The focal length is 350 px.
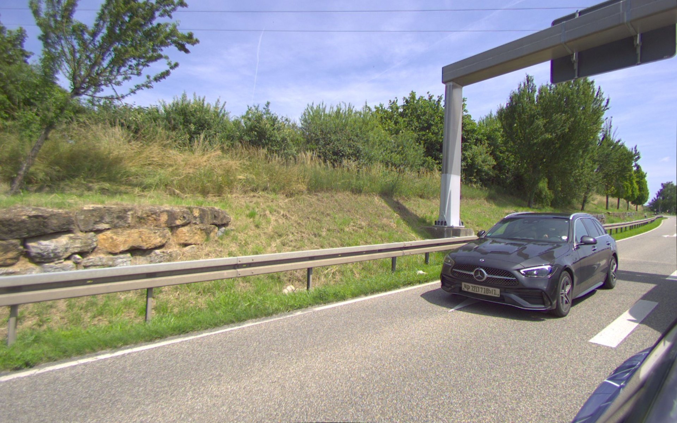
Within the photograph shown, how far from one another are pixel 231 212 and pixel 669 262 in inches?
494

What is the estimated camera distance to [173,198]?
29.0 feet

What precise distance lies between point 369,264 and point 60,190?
714 cm

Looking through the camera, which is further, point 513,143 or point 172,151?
point 513,143

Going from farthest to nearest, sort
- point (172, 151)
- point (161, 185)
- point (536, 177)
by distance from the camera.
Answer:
1. point (536, 177)
2. point (172, 151)
3. point (161, 185)

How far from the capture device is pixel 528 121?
2033 cm

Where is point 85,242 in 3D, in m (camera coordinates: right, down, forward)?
(-4.20, 0.57, 5.90)

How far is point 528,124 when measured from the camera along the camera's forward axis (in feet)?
66.7

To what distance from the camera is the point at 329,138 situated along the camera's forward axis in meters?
15.2

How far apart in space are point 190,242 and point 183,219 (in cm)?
51

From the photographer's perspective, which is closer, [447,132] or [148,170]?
[148,170]

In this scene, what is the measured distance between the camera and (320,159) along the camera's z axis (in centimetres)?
1298

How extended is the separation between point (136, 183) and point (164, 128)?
3.62m

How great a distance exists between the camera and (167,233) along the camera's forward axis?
6960 mm

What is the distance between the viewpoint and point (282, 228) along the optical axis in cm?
952

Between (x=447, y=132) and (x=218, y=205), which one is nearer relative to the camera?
(x=218, y=205)

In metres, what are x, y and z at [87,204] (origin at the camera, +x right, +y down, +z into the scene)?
(-4.49, -0.04, 6.37)

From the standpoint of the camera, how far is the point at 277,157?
13.0 metres

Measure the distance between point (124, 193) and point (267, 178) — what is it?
13.8 feet

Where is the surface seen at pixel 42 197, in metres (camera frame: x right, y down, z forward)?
(-5.51, -0.19, 6.62)

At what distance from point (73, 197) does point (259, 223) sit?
4.07 meters

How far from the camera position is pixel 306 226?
394 inches

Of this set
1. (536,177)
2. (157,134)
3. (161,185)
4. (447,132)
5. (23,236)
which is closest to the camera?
(23,236)
